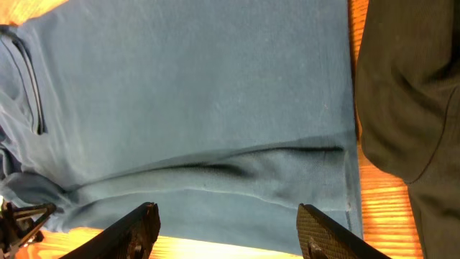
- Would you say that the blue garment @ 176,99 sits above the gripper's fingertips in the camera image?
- Yes.
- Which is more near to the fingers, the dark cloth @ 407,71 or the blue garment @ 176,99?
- My pick is the dark cloth.
